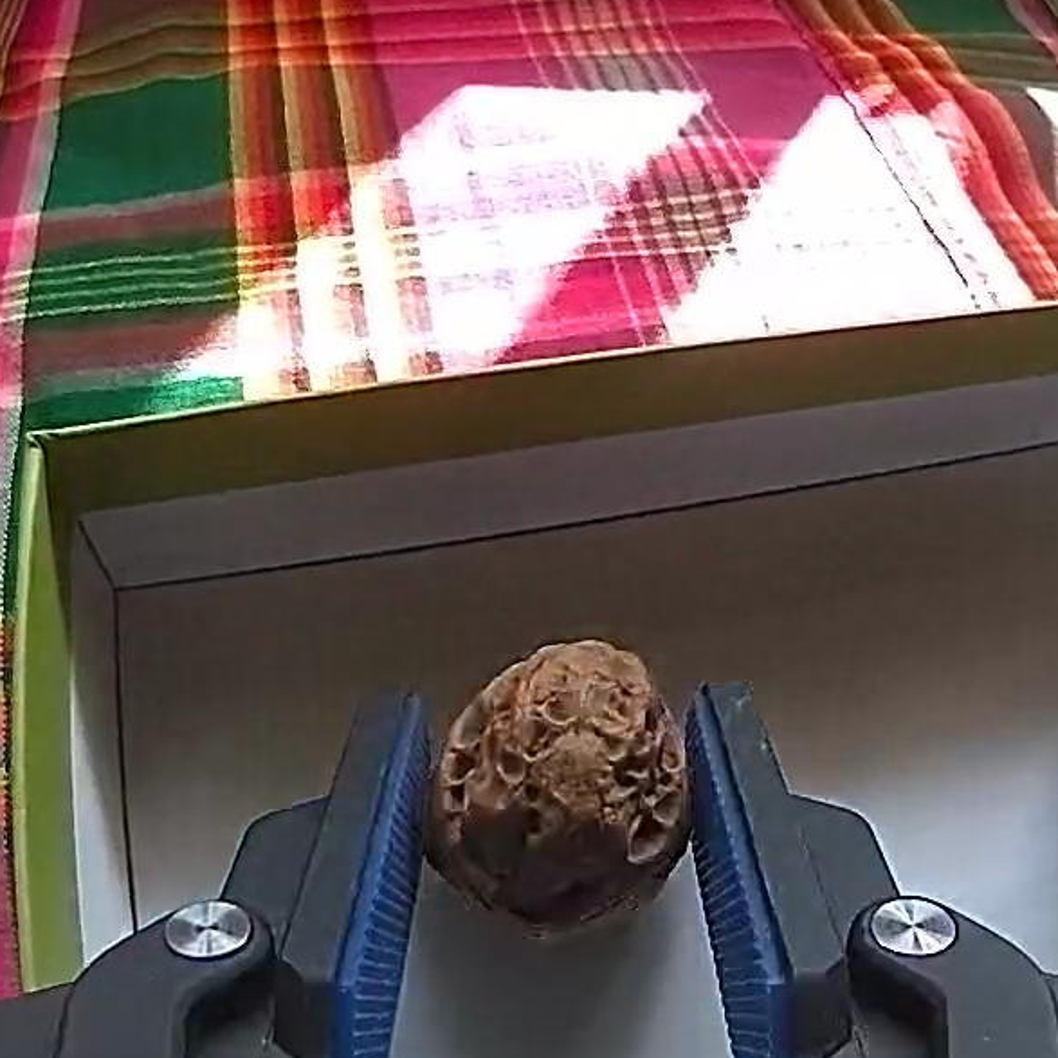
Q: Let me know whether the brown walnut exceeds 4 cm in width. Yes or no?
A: No
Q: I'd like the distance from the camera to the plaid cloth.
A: 23 cm
